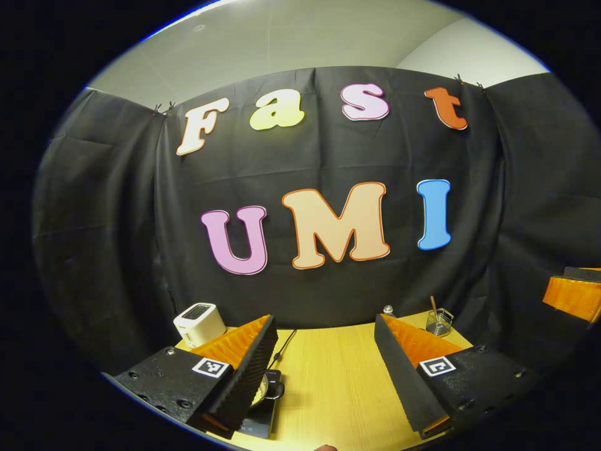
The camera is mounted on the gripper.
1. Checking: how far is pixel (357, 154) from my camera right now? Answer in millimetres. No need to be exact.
606 mm
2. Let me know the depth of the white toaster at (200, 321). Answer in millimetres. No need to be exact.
604 mm
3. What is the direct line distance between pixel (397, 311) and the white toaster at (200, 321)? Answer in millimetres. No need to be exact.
790 mm
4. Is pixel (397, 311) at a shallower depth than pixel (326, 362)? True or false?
false
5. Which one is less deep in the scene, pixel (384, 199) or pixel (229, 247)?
pixel (384, 199)
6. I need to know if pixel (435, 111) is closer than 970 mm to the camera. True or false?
true
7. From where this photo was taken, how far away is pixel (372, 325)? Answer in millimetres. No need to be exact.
690 mm
